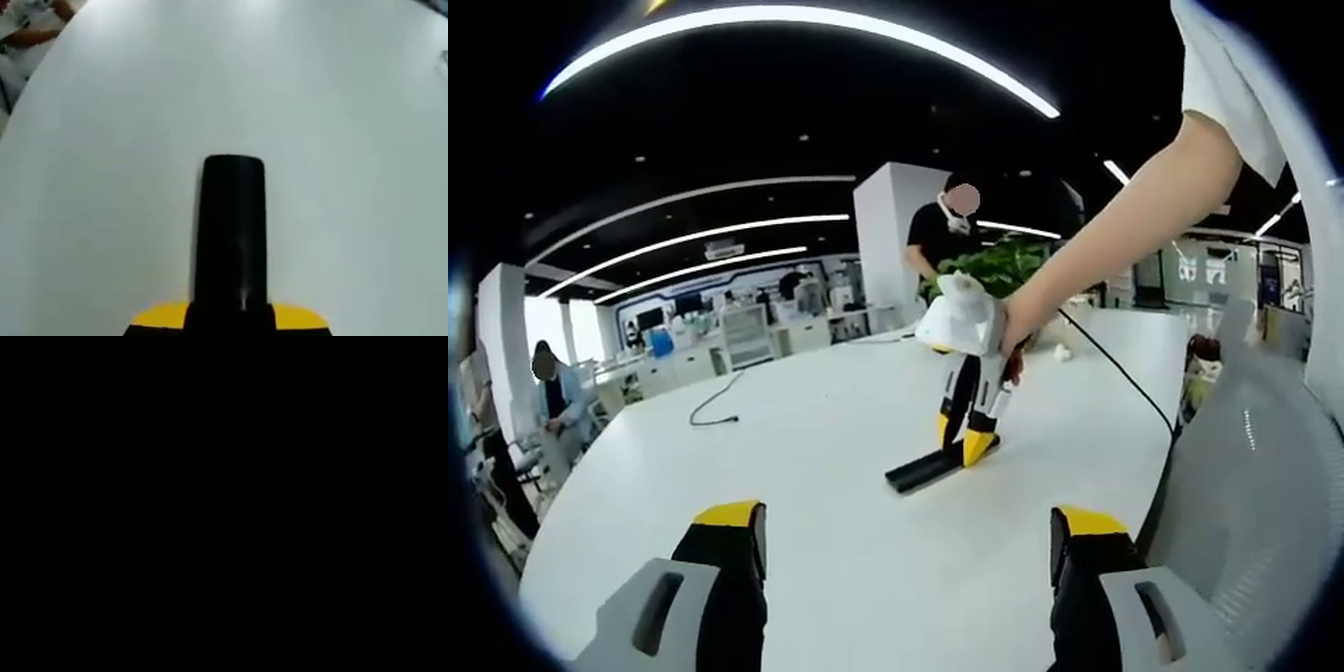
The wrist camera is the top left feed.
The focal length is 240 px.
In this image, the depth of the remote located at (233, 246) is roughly 111 millimetres.
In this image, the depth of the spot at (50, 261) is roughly 128 millimetres.
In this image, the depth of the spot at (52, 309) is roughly 113 millimetres.
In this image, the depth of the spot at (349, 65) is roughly 226 millimetres.
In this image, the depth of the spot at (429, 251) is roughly 132 millimetres.
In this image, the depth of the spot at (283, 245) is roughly 139 millimetres.
